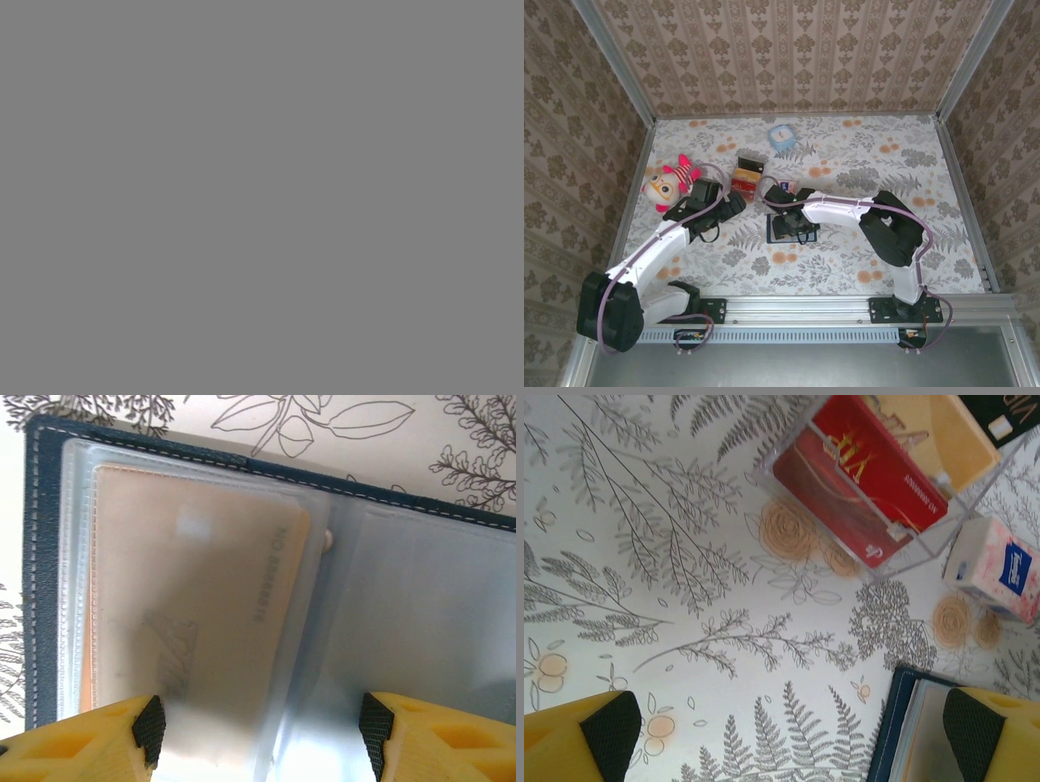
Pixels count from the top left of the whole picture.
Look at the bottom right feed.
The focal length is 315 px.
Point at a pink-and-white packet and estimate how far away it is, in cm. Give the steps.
Location: (993, 570)
Opposite edges: (984, 602), (1016, 537)
Apparent span = sqrt((1016 - 984)^2 + (602 - 537)^2) = 72 px
Physical span: about 5.2 cm
Depth = focal length * physical span / apparent span = 315 * 5.2 / 72 = 22.8 cm
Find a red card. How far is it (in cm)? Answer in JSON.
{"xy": [859, 472], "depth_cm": 16.8}
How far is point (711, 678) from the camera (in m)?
0.17
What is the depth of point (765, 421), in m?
0.18
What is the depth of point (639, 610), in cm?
15.7
